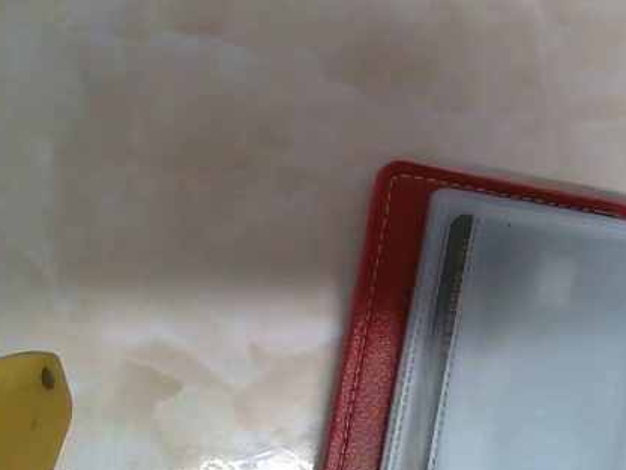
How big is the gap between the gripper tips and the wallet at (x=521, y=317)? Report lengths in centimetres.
6.1

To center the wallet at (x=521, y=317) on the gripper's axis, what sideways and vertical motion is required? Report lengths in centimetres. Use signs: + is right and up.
(3.8, -2.1)

